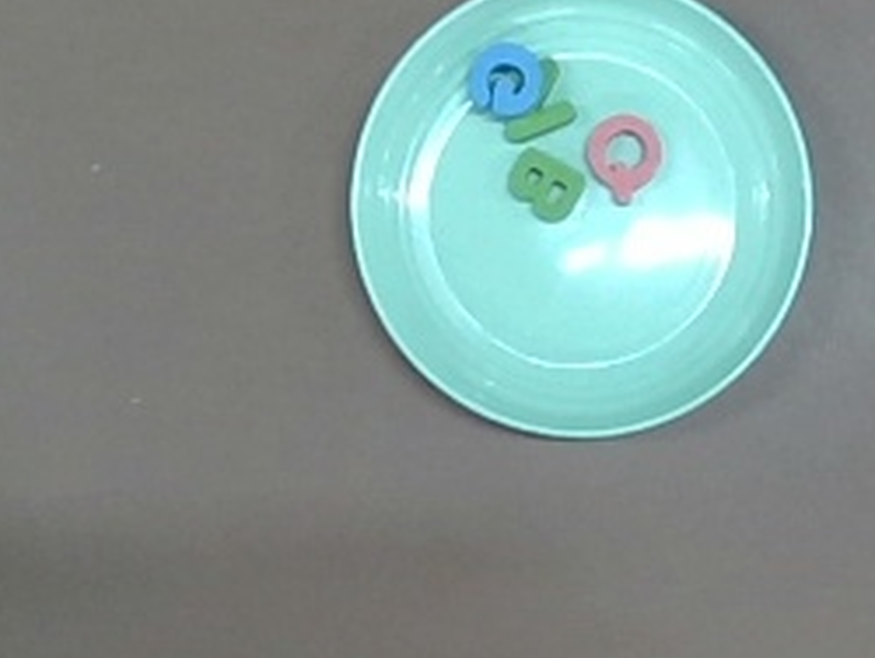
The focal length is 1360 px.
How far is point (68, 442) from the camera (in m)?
0.61
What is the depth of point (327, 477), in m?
0.61
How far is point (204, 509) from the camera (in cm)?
61.6
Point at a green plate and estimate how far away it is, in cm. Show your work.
Pixel: (607, 316)
Edge pixels: (351, 204), (810, 204)
Span in the image = 810 - 351 = 459 px
Physical span ≈ 19.8 cm
Depth = focal length × physical span / span in the image = 1360 × 19.8 / 459 = 58.7 cm
